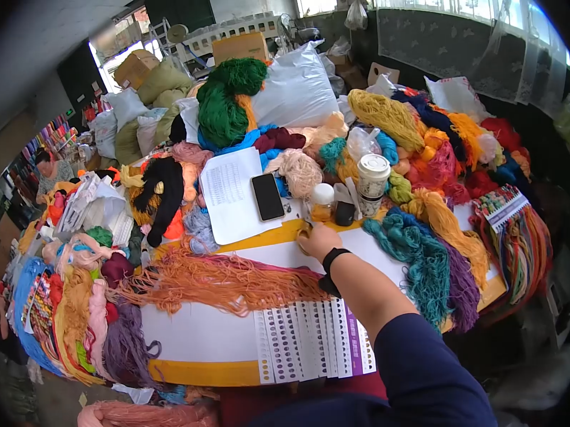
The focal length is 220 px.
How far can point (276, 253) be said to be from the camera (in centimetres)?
59.8

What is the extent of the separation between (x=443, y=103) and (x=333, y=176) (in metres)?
0.937

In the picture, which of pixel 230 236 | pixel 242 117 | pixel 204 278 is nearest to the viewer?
pixel 204 278

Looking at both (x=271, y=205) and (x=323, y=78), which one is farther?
(x=323, y=78)

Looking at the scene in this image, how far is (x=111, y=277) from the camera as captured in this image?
20.03 inches

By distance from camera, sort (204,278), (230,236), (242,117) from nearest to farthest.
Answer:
(204,278) < (230,236) < (242,117)

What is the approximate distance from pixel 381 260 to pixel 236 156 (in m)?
0.543

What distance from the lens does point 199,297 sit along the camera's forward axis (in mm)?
537

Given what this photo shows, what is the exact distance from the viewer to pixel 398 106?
0.708 metres

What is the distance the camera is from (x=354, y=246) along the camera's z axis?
58.6 cm

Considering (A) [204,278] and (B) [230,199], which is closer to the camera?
(A) [204,278]

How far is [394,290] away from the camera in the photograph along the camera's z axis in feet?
0.959

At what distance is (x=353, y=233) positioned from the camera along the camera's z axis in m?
0.613

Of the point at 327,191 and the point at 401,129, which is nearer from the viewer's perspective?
the point at 327,191

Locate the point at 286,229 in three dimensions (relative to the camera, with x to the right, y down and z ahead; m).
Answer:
(0.003, 0.048, 0.655)

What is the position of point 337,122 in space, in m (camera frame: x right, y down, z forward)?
(0.205, -0.354, 0.789)

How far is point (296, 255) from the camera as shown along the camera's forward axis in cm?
58.8

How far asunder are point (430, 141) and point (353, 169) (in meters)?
0.338

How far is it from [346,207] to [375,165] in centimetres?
18.5

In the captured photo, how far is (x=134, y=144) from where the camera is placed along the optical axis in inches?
81.78

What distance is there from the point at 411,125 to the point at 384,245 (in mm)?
487

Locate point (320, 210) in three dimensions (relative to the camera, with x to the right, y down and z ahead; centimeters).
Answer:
(10.6, -0.9, 65.9)

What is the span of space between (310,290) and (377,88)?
97.3 centimetres
